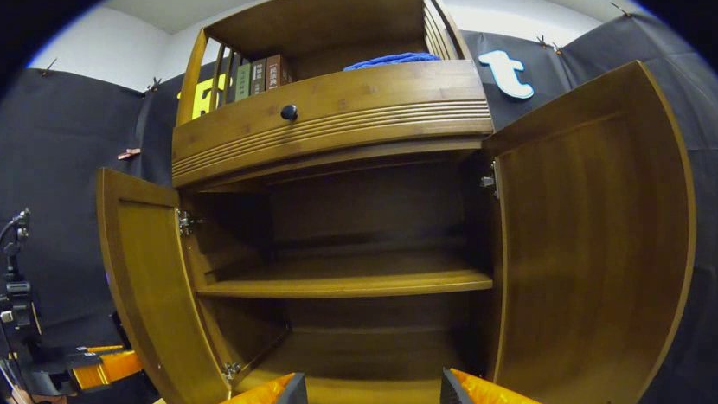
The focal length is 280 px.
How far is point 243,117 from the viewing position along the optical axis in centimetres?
40.4

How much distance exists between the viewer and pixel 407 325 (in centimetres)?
69.2

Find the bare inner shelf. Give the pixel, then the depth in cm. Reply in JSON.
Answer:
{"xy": [349, 278], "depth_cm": 44.6}

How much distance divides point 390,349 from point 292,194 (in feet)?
1.763

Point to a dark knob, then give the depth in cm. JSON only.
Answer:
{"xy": [289, 113], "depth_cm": 36.8}

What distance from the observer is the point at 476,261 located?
0.462 metres

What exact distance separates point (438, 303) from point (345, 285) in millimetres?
392

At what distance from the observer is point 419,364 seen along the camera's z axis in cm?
54.4

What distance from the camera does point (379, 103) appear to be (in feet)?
1.197

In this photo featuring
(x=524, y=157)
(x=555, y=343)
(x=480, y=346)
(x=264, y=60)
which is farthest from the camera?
(x=264, y=60)

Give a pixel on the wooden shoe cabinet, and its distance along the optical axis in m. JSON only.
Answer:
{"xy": [331, 119], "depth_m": 0.375}

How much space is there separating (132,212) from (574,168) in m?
0.519

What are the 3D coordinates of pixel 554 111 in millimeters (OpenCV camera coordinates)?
(157, -96, 177)

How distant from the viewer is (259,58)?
2.434 ft

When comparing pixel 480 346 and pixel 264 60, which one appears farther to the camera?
pixel 264 60

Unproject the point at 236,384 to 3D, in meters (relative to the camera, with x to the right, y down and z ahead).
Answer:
(-0.278, 0.432, 0.431)

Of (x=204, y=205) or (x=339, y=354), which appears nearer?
(x=204, y=205)

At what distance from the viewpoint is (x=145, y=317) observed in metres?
0.282

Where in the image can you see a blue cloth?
(392, 60)

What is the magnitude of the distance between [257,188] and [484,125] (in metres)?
0.496

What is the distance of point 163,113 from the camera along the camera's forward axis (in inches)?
32.88
